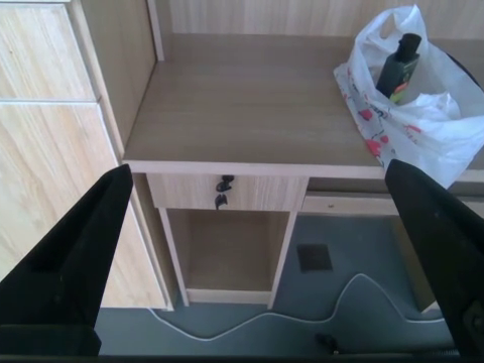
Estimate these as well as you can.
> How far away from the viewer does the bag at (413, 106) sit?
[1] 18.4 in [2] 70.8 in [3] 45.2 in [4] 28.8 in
1
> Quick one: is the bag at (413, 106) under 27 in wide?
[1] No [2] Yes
2
